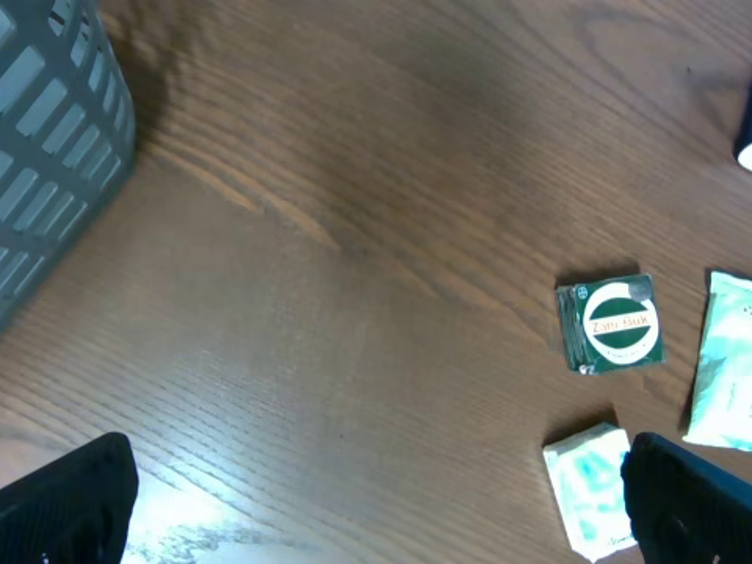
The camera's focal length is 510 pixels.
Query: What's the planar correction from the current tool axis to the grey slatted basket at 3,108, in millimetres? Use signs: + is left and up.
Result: 134, 49
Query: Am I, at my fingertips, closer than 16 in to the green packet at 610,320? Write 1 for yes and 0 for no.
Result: 1
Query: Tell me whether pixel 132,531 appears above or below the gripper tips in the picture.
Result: below
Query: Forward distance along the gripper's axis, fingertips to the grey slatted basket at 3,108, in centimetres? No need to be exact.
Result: 12
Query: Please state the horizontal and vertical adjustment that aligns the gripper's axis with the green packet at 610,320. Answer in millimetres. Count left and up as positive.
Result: -160, -102
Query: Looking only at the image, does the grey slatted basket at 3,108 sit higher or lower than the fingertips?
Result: higher
